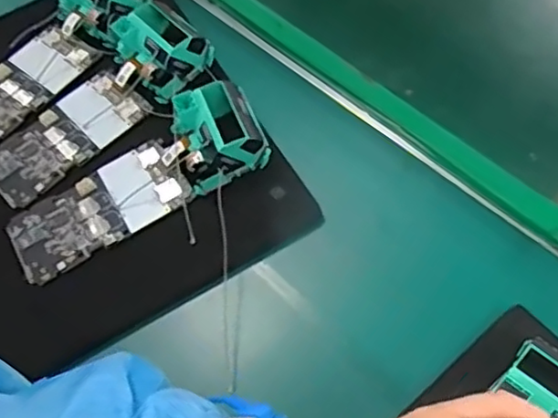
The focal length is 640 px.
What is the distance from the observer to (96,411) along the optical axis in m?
0.315

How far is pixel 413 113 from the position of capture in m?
0.498

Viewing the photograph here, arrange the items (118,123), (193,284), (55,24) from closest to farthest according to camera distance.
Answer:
(193,284) < (118,123) < (55,24)

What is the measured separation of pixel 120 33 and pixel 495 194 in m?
0.323

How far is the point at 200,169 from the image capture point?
464mm

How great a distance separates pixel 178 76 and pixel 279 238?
16.2cm

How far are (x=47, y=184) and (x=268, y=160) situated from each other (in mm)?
170

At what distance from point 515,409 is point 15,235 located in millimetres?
370

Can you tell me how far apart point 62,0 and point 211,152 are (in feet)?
0.694

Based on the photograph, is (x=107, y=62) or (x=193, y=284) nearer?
(x=193, y=284)

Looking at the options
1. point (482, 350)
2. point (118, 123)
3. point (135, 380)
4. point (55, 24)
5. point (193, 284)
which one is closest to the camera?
point (135, 380)

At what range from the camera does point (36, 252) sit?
47.2 centimetres

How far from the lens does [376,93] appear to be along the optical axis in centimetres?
51.0

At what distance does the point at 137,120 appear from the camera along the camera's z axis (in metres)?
0.530

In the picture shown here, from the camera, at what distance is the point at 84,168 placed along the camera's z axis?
50.5 cm

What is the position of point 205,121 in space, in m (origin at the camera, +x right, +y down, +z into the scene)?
(-0.052, -0.063, 0.472)

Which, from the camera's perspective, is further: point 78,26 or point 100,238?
point 78,26

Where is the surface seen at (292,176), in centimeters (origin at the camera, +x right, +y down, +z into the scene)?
(1.1, -2.4, 47.4)

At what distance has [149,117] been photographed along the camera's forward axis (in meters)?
0.529

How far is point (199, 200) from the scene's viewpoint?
1.570 feet

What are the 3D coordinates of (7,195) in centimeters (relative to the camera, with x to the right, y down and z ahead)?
(-20.4, -0.9, 50.4)

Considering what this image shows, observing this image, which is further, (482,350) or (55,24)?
(55,24)

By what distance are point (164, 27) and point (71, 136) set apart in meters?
0.123
